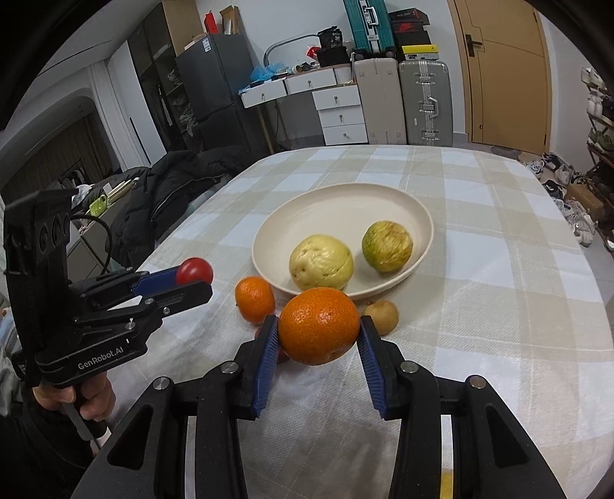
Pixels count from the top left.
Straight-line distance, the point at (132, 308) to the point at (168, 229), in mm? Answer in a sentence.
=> In the real scene, the point at (132, 308) and the point at (168, 229) are separated by 702 millimetres, point to point.
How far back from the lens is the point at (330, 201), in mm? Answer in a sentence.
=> The range from the camera to the point at (330, 201) is 333 millimetres.
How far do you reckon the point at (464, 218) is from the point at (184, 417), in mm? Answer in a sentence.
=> Measured point to point, the point at (464, 218) and the point at (184, 417) are 331 millimetres apart.
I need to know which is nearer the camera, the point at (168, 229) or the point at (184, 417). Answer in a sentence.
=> Of the point at (168, 229) and the point at (184, 417), the lower depth value goes to the point at (184, 417).
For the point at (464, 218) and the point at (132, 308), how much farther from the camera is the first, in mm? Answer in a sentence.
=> The point at (464, 218) is farther from the camera than the point at (132, 308) by 143 millimetres.
